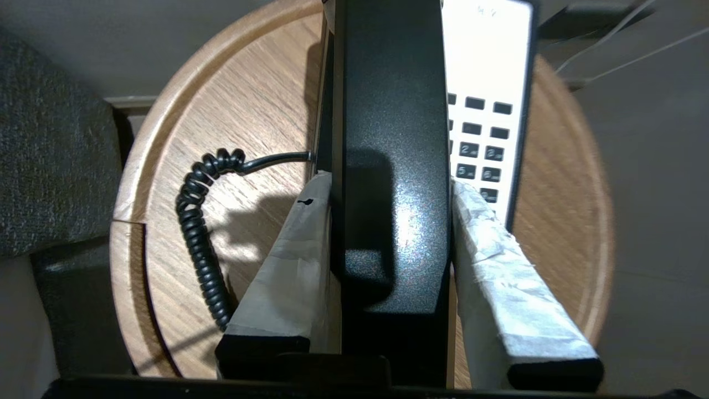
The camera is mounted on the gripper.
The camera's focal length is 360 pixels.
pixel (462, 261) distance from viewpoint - 0.086 metres
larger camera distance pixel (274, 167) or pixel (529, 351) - Pixel (274, 167)
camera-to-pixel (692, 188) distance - 0.764 metres
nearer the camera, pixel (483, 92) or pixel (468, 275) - Pixel (468, 275)
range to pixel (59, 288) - 0.474 metres
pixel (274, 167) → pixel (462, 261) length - 0.204 metres
